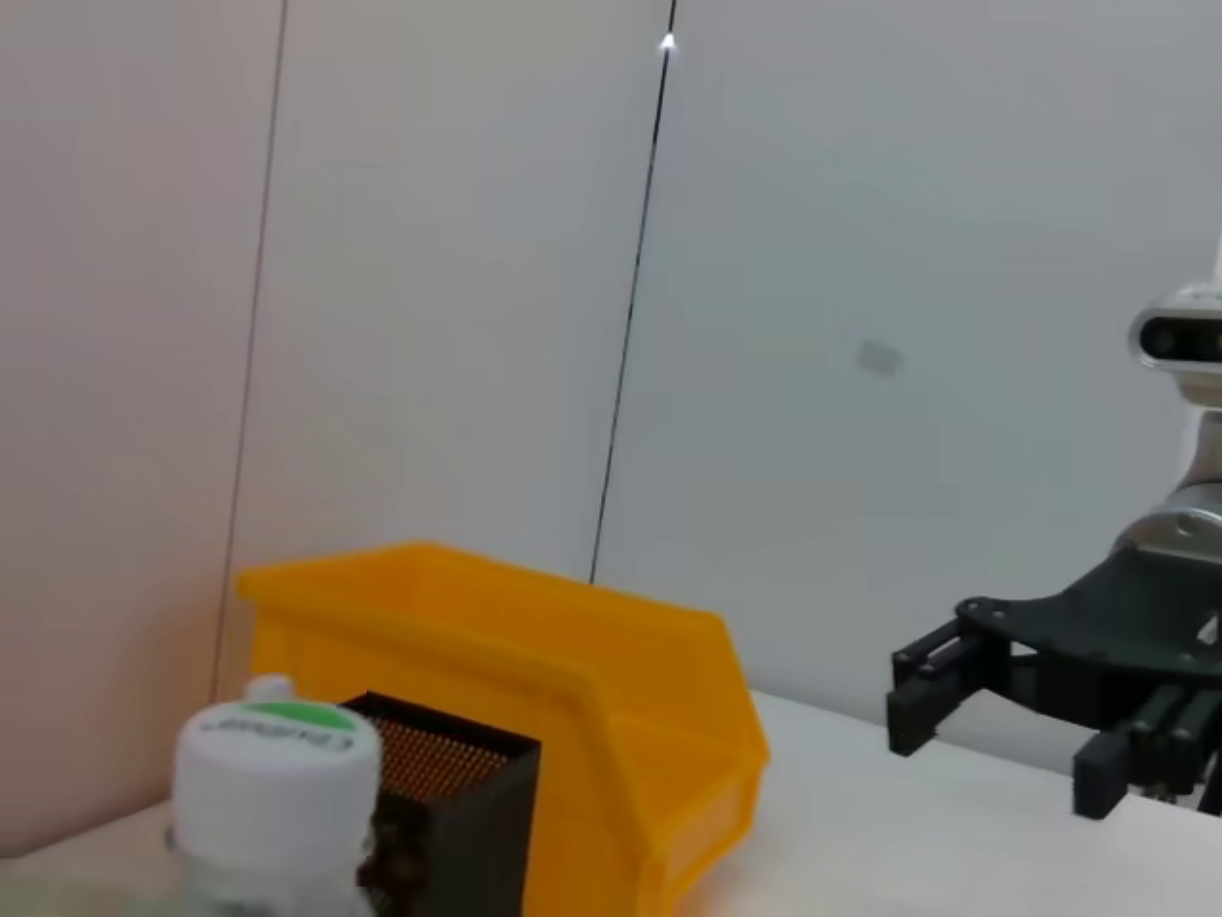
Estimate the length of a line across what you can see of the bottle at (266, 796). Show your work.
Actual span ~ 3.1 cm
Opposite edges: (174, 796), (375, 796)
Span in the image = 375 - 174 = 201 px
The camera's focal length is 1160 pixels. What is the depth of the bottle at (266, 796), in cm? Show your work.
Depth = focal length * actual span / span in the image = 1160 * 3.1 / 201 = 17.9 cm
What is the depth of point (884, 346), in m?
0.842
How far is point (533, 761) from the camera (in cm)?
38.2
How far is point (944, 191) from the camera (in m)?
0.823
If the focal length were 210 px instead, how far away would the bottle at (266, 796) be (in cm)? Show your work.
Depth = focal length * actual span / span in the image = 210 * 3.1 / 201 = 3.2 cm
